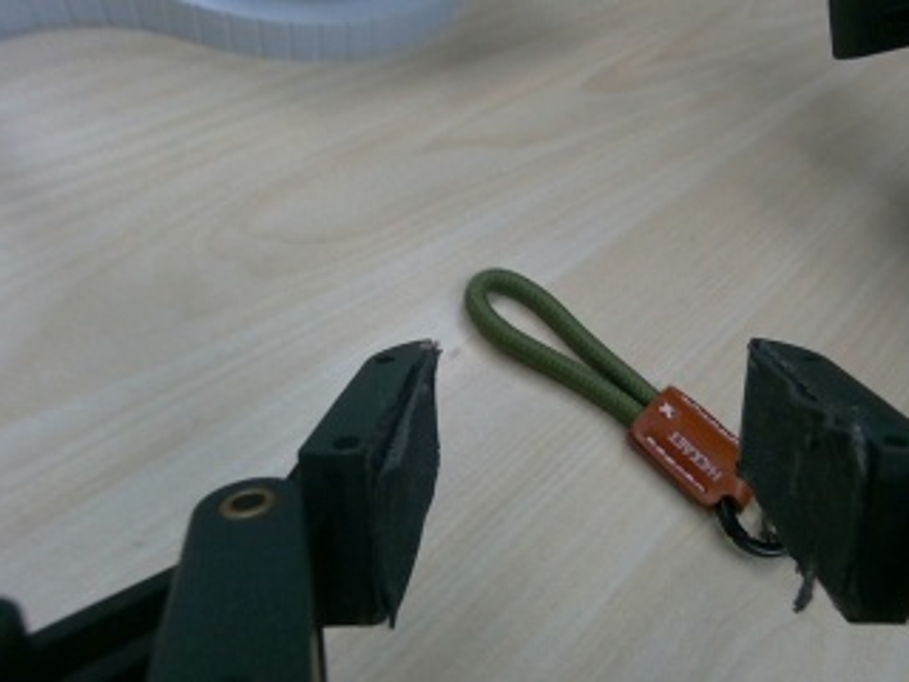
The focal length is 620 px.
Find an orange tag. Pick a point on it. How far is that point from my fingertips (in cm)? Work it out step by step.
Where the fingertips would meet: at (594, 382), depth ≈ 11.4 cm
Orange tag: at (677, 433), depth ≈ 18.0 cm
Ahead = object depth − fingertip depth = 18.0 − 11.4 = 6.6 cm
Right of the fingertips ≈ 3.0 cm
Down from the fingertips ≈ 1.9 cm
Straight-line distance = √(ahead² + right² + down²) = √(6.6² + 3.0² + 1.9²) = 7.5 cm
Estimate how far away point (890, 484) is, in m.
0.07
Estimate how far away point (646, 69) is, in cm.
29.0
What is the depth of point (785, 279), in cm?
24.3
